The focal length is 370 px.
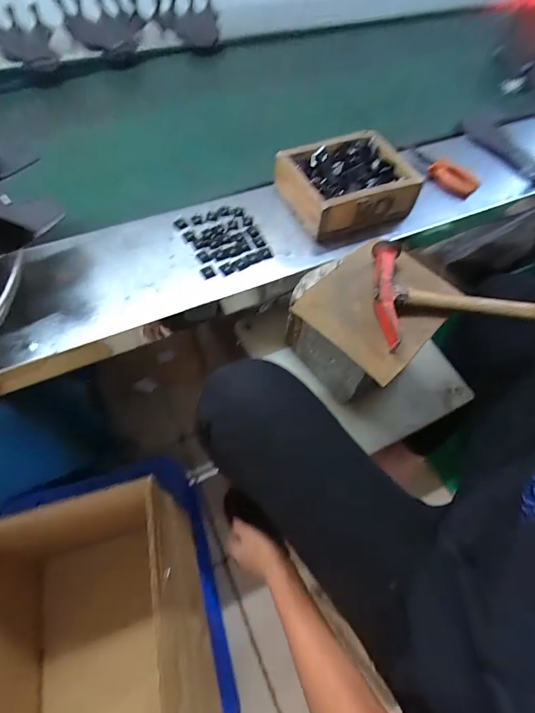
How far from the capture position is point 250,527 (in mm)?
541

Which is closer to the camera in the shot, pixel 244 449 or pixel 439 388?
pixel 244 449

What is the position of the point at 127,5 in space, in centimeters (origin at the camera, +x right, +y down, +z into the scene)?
(-38.0, -95.6, 101.3)

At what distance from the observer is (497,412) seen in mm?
541

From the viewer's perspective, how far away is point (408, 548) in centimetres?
42.4

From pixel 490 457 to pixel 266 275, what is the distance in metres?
0.416

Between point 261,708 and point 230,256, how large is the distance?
1054 millimetres

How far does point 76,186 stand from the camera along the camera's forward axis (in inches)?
52.45

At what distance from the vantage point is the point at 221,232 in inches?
22.35

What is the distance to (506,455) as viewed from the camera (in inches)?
20.56

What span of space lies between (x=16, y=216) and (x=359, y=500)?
1.945 feet

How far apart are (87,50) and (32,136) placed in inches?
11.72

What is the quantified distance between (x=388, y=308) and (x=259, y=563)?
37.5 centimetres

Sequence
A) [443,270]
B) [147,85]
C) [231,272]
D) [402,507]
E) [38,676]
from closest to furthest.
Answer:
[402,507]
[231,272]
[38,676]
[147,85]
[443,270]

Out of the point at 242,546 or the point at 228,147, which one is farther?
the point at 228,147

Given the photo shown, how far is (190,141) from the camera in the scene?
1.223m

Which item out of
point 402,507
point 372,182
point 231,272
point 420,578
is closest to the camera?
point 420,578

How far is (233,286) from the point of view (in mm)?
523

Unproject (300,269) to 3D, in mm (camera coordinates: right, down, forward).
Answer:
(48, -128, 547)

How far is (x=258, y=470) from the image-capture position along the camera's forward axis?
454mm

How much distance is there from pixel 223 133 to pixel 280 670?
1.571 meters

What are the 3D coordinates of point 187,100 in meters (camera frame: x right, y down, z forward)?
(-0.224, -0.714, 1.037)

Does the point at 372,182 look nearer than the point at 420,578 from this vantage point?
No
